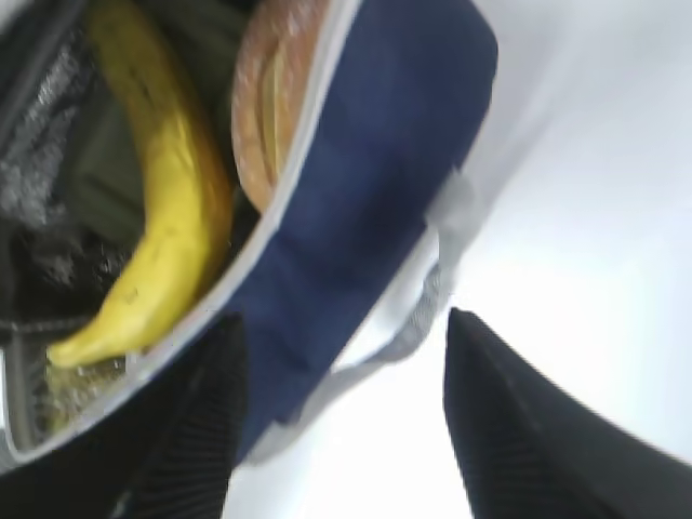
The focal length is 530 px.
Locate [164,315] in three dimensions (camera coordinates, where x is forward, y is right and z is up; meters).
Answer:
(0.233, -0.080, -0.033)

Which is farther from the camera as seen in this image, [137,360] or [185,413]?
[137,360]

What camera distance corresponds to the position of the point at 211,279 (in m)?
0.243

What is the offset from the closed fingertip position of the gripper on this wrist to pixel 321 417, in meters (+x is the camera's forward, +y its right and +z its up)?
(0.215, -0.016, -0.087)

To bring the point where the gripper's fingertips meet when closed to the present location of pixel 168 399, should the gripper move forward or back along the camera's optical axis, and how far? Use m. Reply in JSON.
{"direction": "back", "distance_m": 0.038}

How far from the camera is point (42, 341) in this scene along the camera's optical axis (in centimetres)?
25.8

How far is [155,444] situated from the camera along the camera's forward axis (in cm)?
7.1

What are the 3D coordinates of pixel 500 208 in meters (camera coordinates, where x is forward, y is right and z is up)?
(0.301, 0.086, 0.018)

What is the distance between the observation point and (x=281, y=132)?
21.6 cm

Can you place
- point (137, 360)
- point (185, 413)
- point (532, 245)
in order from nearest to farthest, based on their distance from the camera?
1. point (185, 413)
2. point (137, 360)
3. point (532, 245)

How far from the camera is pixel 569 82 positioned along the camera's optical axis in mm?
290

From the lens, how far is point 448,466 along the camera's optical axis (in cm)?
31.2

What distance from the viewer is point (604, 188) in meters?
0.285

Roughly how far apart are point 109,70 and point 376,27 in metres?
0.147

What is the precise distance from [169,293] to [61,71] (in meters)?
0.171

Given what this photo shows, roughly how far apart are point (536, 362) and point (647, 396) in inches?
2.20

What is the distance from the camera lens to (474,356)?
0.318 ft

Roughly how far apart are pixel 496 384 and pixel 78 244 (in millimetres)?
318

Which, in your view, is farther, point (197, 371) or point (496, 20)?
point (496, 20)

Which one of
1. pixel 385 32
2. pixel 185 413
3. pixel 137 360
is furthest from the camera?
pixel 137 360

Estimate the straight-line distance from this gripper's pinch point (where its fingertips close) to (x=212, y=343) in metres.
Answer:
0.032

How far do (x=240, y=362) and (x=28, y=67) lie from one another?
0.891 ft

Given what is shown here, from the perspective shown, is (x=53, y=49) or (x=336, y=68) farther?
(x=53, y=49)

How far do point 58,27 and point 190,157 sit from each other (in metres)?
0.137

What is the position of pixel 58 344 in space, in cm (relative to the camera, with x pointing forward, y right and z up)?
(24.5, -13.3, -4.8)

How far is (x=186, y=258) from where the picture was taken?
0.231 m

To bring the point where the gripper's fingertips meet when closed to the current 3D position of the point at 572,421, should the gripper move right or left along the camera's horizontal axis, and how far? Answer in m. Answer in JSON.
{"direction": "right", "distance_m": 0.033}
